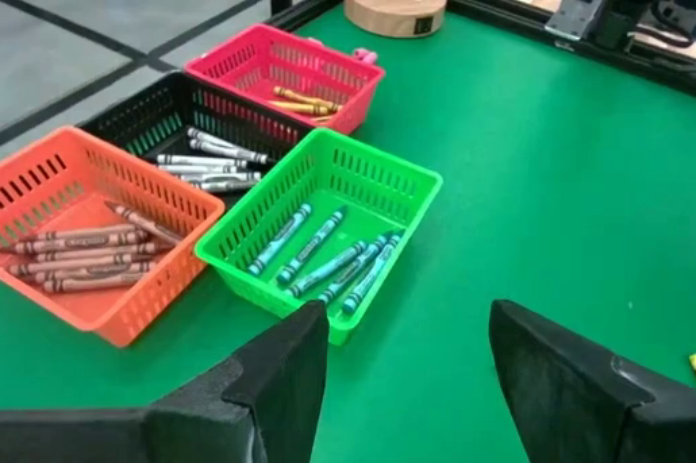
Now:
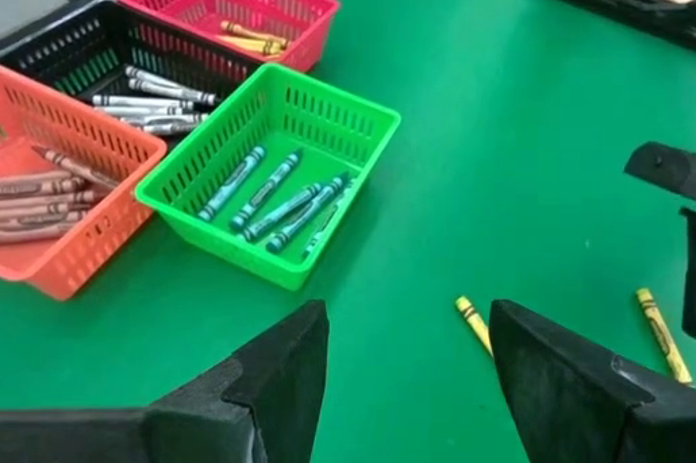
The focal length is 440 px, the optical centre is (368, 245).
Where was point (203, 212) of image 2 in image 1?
[253, 266]
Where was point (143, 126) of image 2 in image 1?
[201, 183]
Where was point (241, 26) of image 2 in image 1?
[292, 91]
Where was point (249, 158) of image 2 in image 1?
[297, 215]
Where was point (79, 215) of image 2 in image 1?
[141, 266]
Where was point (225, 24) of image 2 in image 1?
[277, 89]
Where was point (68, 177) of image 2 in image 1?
[132, 230]
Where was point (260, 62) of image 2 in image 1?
[311, 127]
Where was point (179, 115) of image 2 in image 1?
[233, 173]
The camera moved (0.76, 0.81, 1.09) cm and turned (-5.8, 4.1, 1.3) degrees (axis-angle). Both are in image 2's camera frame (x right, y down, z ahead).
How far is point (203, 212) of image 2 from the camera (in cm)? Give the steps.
Match in image 1: (253, 266)
Lens distortion: small
Without the rotation = (253, 266) rotated by (5.8, -4.1, -1.3) degrees = (219, 224)
Disparity in x = 219 - 203 = 16 px
Pixels from centre = 219 - 368 = -149 px
Depth = (focal length · move right - pixels from centre · move ahead) / disparity = (440 · 0.76 - (-149) · 1.09) / 16 = (334.4 - (-162.41)) / 16 = 496.81 / 16 = 31.1 cm
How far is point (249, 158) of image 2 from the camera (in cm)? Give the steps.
Match in image 1: (297, 215)
Lens distortion: small
Without the rotation = (297, 215) rotated by (5.8, -4.1, -1.3) degrees = (262, 171)
Disparity in x = 262 - 249 = 13 px
Pixels from centre = 262 - 368 = -106 px
Depth = (focal length · move right - pixels from centre · move ahead) / disparity = (440 · 0.76 - (-106) · 1.09) / 13 = (334.4 - (-115.54)) / 13 = 449.94 / 13 = 34.6 cm
